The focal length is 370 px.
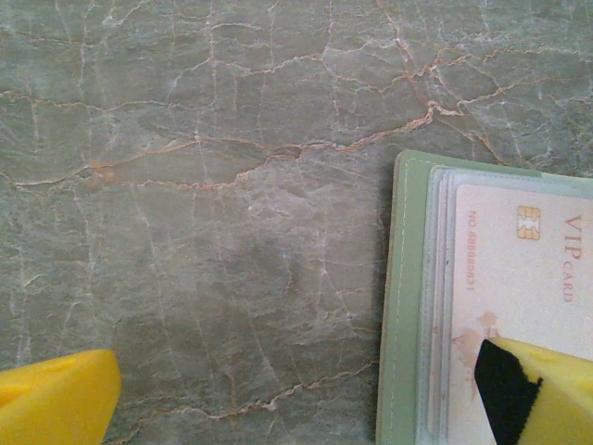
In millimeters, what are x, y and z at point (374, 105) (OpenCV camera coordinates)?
(31, -45, 137)

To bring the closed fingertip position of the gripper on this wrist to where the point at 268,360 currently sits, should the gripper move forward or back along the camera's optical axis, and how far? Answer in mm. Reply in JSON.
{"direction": "forward", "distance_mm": 29}

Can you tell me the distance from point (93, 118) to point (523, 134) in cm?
16.1

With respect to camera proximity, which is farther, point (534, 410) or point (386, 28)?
point (386, 28)

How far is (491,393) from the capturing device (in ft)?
0.287

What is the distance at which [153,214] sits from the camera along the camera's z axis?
0.125 metres

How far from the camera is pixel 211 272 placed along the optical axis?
12.4cm

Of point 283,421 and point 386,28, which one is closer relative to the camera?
point 283,421

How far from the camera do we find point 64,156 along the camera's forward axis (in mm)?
124

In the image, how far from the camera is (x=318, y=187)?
0.431ft

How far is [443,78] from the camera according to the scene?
0.464 ft

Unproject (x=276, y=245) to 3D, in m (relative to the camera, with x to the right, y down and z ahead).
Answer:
(-0.005, 0.008, 0.127)

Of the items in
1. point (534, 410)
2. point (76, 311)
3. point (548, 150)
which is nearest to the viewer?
point (534, 410)

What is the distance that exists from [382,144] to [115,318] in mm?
111

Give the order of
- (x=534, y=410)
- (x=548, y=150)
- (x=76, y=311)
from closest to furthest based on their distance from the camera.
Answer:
1. (x=534, y=410)
2. (x=76, y=311)
3. (x=548, y=150)

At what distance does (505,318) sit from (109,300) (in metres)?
0.132

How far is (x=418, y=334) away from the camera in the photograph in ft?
0.397

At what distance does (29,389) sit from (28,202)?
2.96 inches

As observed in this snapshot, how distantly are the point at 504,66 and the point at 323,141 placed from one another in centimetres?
8.1

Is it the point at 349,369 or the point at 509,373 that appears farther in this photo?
the point at 349,369

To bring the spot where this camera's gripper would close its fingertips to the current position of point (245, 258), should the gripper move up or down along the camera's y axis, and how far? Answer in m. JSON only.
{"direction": "up", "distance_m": 0.023}

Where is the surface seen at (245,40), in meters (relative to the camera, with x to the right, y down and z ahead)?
(-0.018, -0.068, 0.136)

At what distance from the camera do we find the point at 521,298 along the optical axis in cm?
12.3

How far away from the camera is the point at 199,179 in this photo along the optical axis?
12.8 centimetres

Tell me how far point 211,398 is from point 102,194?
7.8 centimetres

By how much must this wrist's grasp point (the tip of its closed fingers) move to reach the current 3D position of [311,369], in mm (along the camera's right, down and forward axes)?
(6, 15, 30)

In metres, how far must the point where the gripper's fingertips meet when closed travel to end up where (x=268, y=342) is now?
0.031
